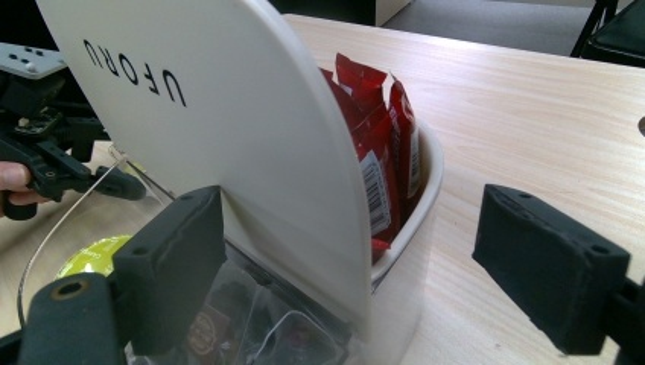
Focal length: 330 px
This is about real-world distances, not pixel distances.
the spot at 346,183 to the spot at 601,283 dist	5.2cm
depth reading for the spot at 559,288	6.8cm
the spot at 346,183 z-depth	6.6cm
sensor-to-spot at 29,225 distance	34.3cm
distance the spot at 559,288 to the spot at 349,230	4.5cm
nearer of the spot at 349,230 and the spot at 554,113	the spot at 349,230
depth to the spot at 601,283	6.2cm
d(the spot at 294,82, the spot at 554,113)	32.8cm
